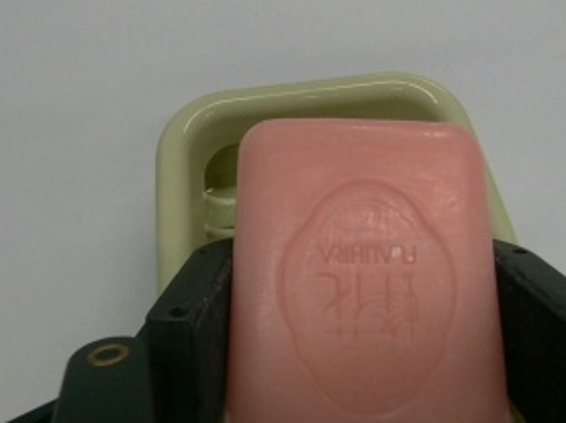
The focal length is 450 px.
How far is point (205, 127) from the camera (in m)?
0.121
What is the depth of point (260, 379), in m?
0.076
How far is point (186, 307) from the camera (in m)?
0.070
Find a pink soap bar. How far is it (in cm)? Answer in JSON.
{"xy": [368, 405], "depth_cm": 7.4}
